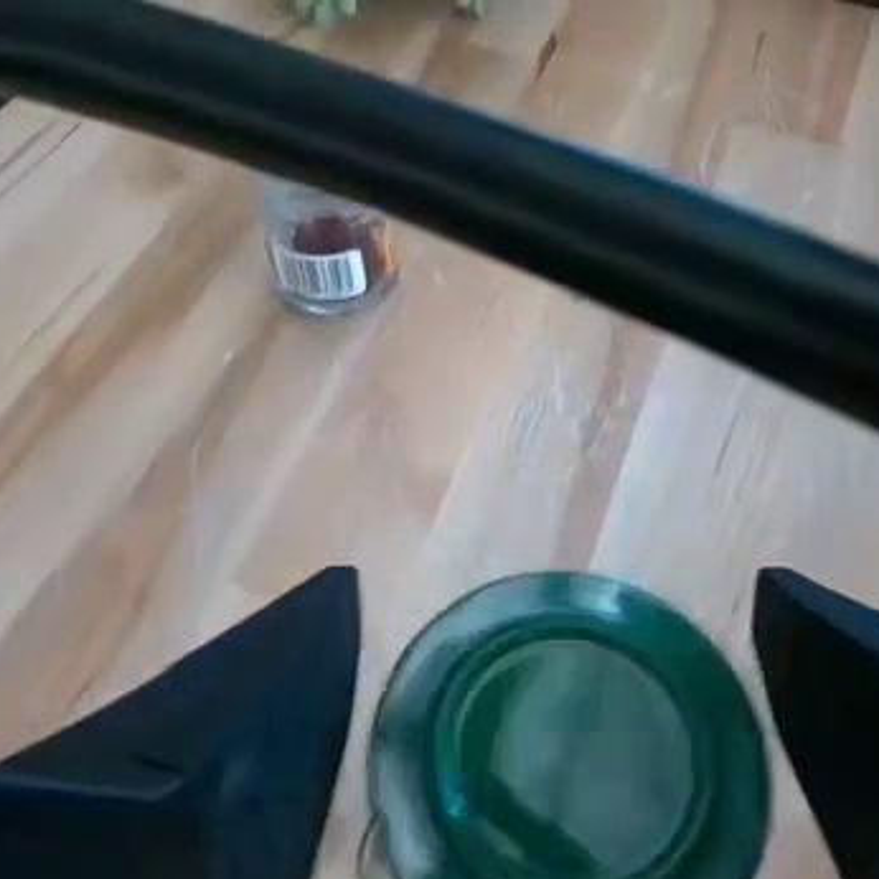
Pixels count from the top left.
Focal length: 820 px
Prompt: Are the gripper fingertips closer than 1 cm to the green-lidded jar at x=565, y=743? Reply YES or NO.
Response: NO

